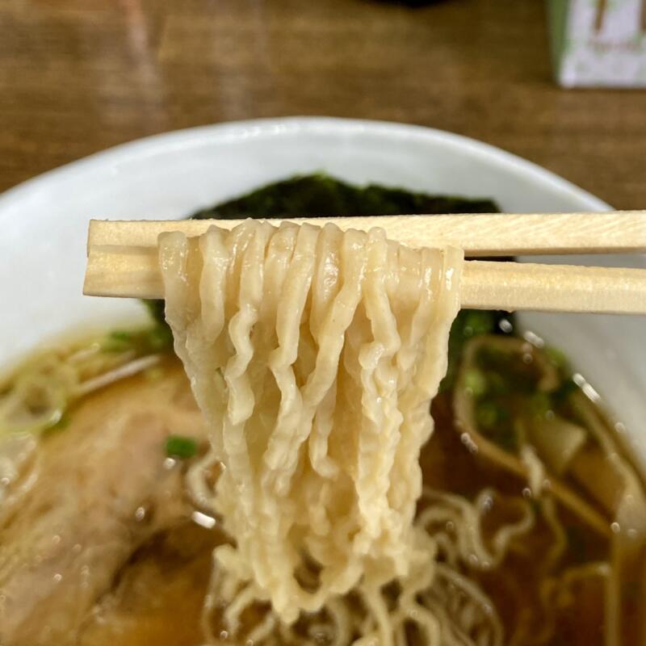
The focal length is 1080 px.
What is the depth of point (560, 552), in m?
0.271
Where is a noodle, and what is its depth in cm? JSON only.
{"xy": [311, 401], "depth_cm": 21.2}
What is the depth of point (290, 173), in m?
0.298
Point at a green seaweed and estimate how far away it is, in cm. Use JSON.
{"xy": [356, 202], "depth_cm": 29.9}
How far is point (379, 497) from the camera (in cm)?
22.7
